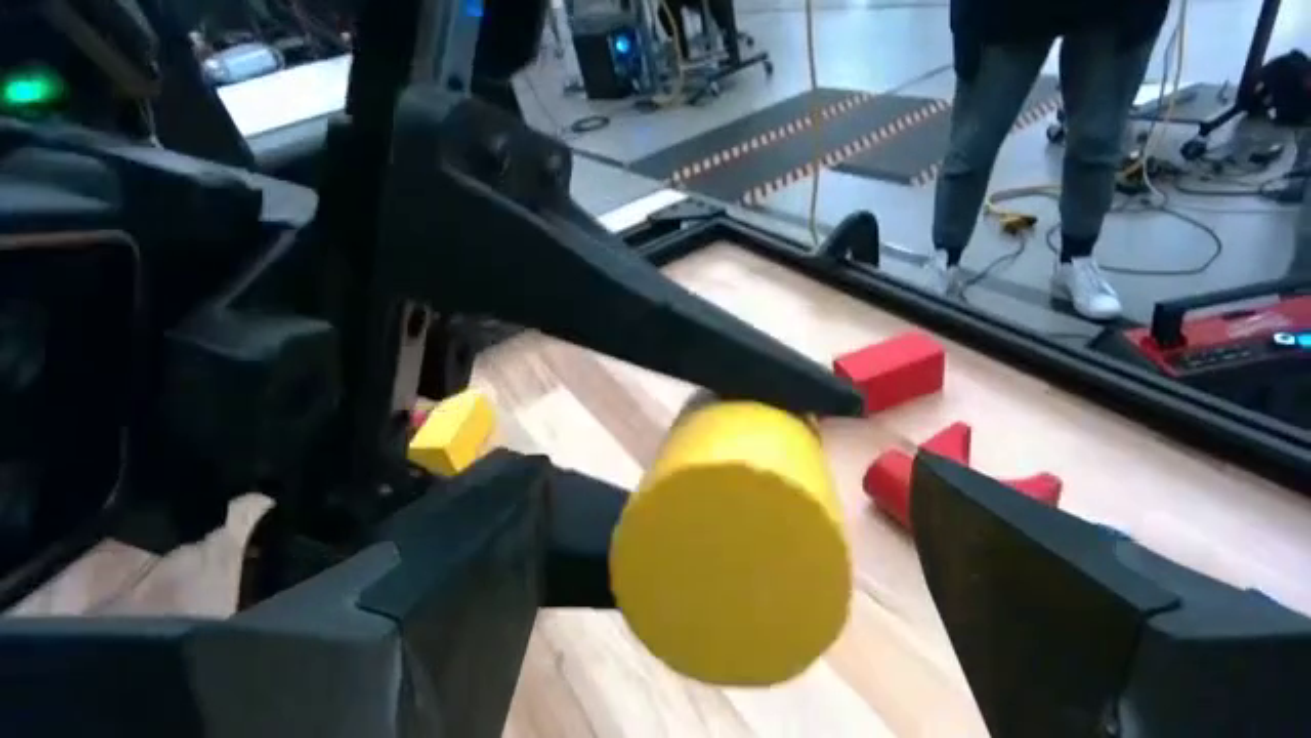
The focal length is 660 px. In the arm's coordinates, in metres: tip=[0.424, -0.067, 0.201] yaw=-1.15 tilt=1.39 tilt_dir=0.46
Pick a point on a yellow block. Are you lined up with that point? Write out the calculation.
Yellow block: at (730, 554)
Where the gripper would land if it went straight down: (728, 483)
Offset right in the picture ~ -0.001 m
Offset up in the picture ~ -0.028 m
Picture right, in the arm's axes = (cos(yaw), sin(yaw)) = (cos(-1.15), sin(-1.15)) = (0.408, -0.913)
Picture up, in the arm's axes = (-sin(yaw), cos(yaw)) = (0.913, 0.408)
Move = offset right * picture right + offset up * picture up = -0.001 * (0.408, -0.913) + (-0.028) * (0.913, 0.408) = (-0.026, -0.011) m
Target = tip + move = (0.424, -0.067) + (-0.026, -0.011) = (0.398, -0.078) m
Distance to move = sqrt((-0.026)**2 + (-0.011)**2) = 0.028 m
Lined up (within 0.02 m)? 0.028 >= 0.02, so no
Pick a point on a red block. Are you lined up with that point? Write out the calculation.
Red block: at (894, 367)
Where the gripper would land if it went straight down: (728, 483)
Offset right in the picture ~ 0.095 m
Offset up in the picture ~ 0.261 m
Picture right, in the arm's axes = (cos(yaw), sin(yaw)) = (cos(-1.15), sin(-1.15)) = (0.408, -0.913)
Picture up, in the arm's axes = (-sin(yaw), cos(yaw)) = (0.913, 0.408)
Move = offset right * picture right + offset up * picture up = 0.095 * (0.408, -0.913) + 0.261 * (0.913, 0.408) = (0.277, 0.020) m
Target = tip + move = (0.424, -0.067) + (0.277, 0.020) = (0.701, -0.047) m
Distance to move = sqrt(0.277**2 + 0.020**2) = 0.278 m
Lined up (within 0.02 m)? 0.278 >= 0.02, so no
